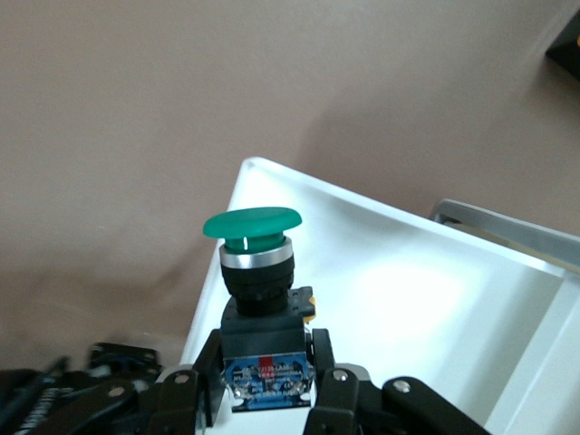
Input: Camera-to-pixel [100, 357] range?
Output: Roughly 31.8 centimeters from the viewpoint.
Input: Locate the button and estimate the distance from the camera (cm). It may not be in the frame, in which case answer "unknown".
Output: [257, 291], 13.5 centimeters
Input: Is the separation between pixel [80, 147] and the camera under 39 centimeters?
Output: yes
